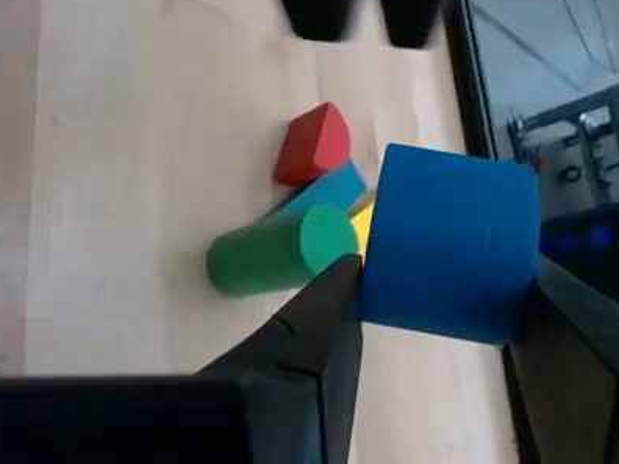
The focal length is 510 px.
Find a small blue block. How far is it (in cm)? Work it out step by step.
Pixel: (452, 242)
Edge pixels: (439, 333), (469, 156)
Apparent span = sqrt((469 - 439)**2 + (333 - 156)**2) = 180 px
Real span ~ 3.4 cm
Distance from the camera = focal length * real span / apparent span = 510 * 3.4 / 180 = 9.6 cm
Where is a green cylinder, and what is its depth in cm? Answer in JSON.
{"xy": [272, 253], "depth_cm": 18.7}
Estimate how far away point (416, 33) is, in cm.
12.7
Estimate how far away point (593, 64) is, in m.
4.169
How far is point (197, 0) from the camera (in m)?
0.243
